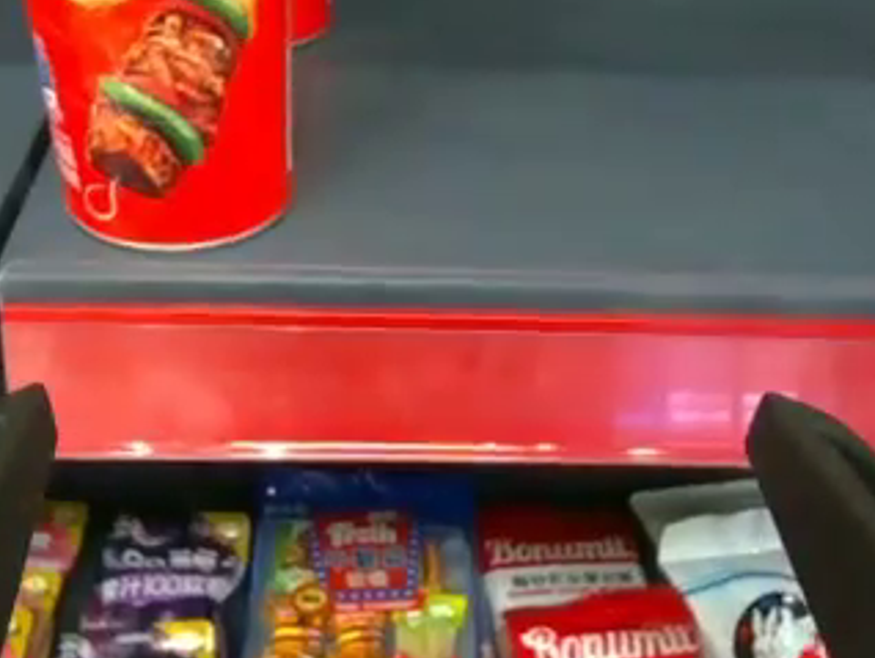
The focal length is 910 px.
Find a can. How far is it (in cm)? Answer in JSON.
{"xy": [160, 23], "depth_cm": 20.4}
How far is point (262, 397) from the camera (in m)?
0.236
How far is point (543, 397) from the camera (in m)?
0.237
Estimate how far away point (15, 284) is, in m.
0.234
